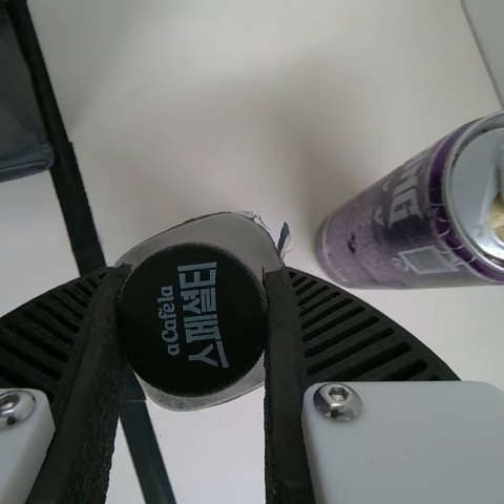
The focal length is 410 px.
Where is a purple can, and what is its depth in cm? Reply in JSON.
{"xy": [468, 214], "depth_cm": 13.0}
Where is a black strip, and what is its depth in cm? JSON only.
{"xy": [69, 186], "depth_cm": 27.7}
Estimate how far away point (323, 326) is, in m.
0.091
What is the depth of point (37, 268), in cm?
27.0
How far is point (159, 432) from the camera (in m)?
0.262
